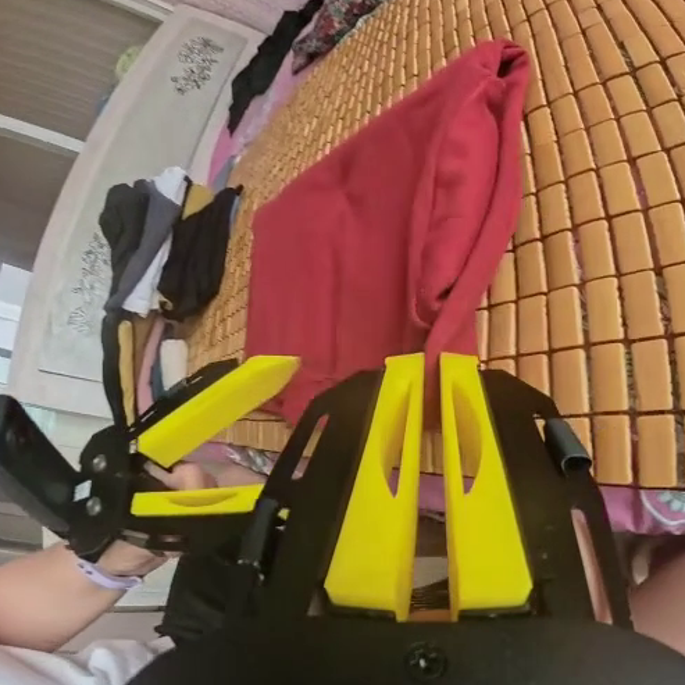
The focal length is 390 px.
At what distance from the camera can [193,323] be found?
1.153m

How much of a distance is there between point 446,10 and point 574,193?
45.7cm

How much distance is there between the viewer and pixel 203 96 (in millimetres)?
1630

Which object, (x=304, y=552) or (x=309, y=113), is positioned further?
(x=309, y=113)

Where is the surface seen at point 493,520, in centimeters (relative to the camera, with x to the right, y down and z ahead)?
(2.7, 3.3, 6.4)

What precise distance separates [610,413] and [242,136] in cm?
155.8

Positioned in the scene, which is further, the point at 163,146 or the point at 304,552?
the point at 163,146

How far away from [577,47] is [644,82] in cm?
9.1

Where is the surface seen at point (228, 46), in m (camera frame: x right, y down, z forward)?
(-0.676, -1.538, 1.721)

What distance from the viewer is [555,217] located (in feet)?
0.815

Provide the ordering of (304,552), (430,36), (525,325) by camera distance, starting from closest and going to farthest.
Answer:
(304,552), (525,325), (430,36)

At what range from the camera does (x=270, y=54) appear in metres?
1.341

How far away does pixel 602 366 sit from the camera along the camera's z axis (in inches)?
7.91

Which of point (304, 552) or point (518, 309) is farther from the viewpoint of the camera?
point (518, 309)

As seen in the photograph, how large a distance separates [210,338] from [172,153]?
108.2 cm

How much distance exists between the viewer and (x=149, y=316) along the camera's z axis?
3.364 feet

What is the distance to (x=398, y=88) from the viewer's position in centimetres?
50.9

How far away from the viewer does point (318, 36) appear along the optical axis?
81.1 centimetres

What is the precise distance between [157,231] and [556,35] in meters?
0.944

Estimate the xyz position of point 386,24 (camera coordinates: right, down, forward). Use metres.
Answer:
(0.054, -0.624, 0.623)

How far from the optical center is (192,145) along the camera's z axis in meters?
1.584

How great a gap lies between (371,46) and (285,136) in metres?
0.307

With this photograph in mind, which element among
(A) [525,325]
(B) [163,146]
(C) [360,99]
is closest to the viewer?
(A) [525,325]
